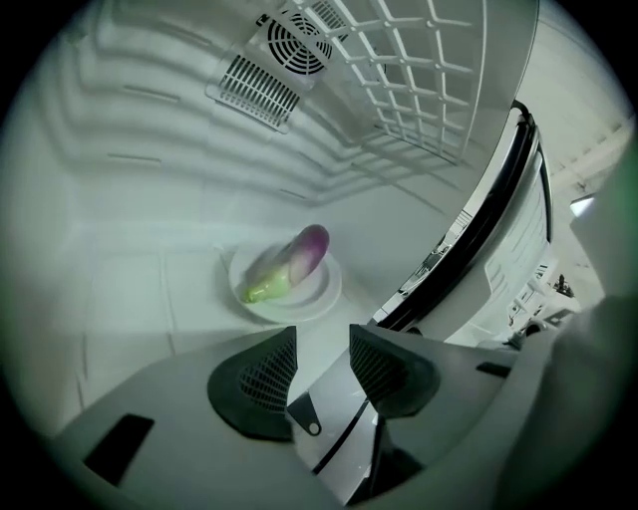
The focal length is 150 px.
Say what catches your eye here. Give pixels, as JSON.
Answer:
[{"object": "eggplant", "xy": [294, 260]}, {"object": "fan vent", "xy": [294, 45]}]

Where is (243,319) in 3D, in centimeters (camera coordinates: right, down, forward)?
(-6.8, 5.8, 11.8)

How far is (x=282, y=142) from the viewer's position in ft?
0.54

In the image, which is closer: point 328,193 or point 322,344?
point 322,344

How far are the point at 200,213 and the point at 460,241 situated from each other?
34.2 centimetres

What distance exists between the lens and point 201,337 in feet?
0.29

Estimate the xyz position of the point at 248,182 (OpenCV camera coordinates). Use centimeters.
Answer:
(-9.2, -9.2, 17.2)

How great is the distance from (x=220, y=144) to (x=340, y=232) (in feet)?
0.72

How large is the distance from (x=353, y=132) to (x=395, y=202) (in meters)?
0.14

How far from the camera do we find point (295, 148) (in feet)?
0.60

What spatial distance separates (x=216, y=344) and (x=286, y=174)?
0.718 ft

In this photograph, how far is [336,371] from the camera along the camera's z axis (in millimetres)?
168

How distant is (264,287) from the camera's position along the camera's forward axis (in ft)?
0.42

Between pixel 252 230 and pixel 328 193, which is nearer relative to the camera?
pixel 252 230

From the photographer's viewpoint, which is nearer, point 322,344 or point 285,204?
point 322,344

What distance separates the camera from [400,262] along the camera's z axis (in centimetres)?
21.4

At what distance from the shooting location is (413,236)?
201mm

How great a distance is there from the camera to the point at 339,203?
26.5 centimetres
